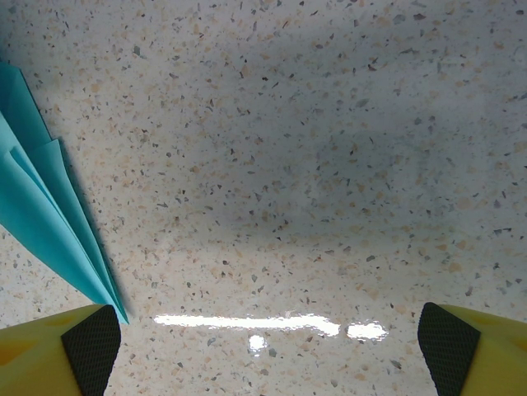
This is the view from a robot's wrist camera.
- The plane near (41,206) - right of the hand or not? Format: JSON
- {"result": false}
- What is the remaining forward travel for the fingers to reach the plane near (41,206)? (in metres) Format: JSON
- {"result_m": 0.072}
